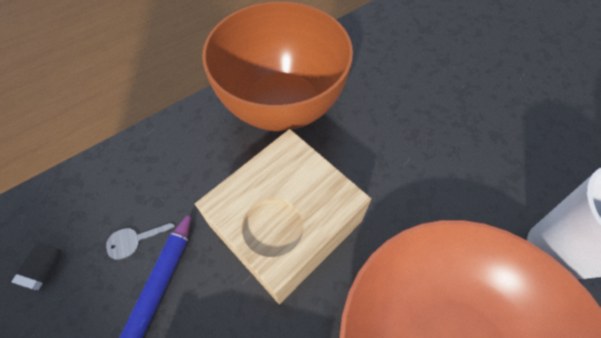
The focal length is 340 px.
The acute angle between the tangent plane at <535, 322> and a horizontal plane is 37°.
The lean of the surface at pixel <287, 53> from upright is 34°.
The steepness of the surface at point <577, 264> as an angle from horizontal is 83°.
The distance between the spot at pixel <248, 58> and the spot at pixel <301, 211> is 205 millimetres.
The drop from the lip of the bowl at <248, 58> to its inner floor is 69 millimetres.
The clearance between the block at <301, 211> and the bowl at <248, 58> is 7 millimetres.
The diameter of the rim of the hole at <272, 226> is 47 millimetres.
